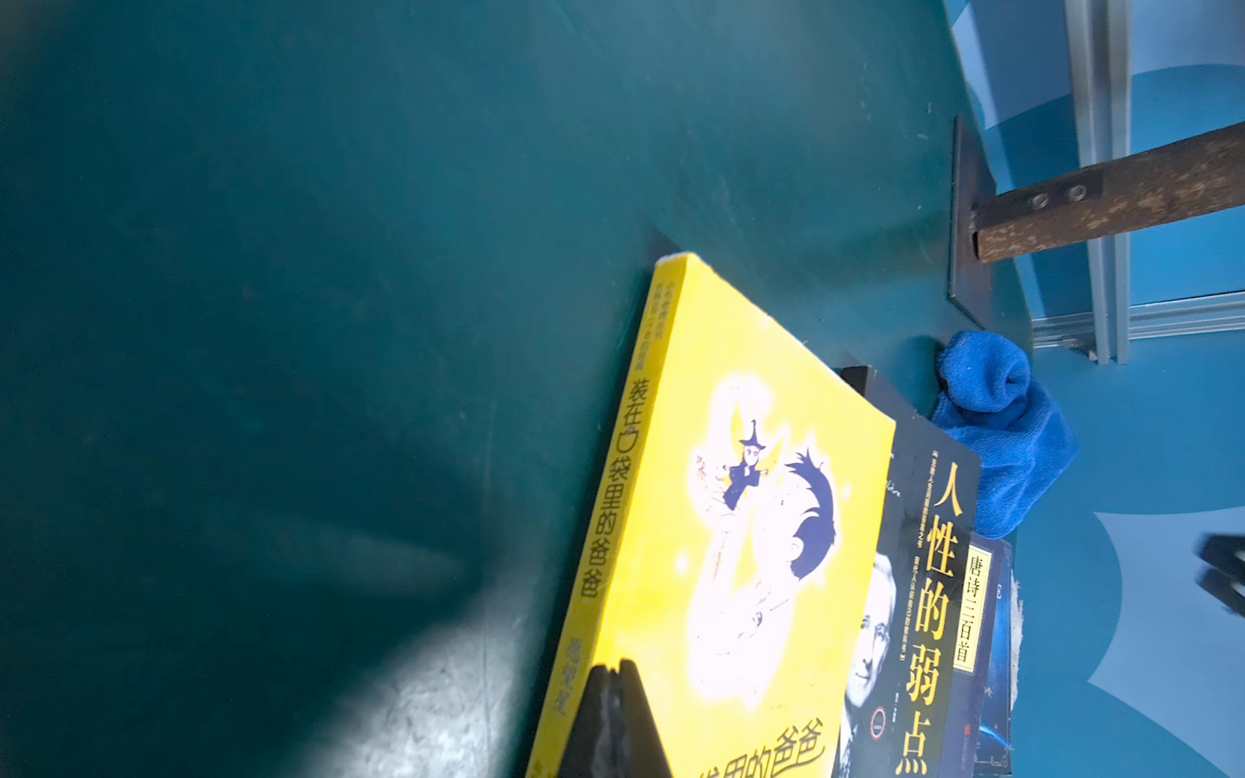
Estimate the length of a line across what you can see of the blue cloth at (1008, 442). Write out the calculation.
Real size: about 13.3 cm
Edges: (965, 332), (1033, 504)
Size in pixels = sqrt((1033 - 965)^2 + (504 - 332)^2) = 185 px
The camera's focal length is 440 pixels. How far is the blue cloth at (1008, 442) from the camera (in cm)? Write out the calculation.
Distance from the camera = focal length * real size / size in pixels = 440 * 13.3 / 185 = 31.6 cm
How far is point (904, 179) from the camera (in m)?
0.278
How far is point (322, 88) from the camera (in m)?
0.083
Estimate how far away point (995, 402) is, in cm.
31.2
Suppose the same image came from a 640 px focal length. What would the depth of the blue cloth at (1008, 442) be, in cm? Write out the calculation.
Distance from the camera = focal length * real size / size in pixels = 640 * 13.3 / 185 = 46.0 cm
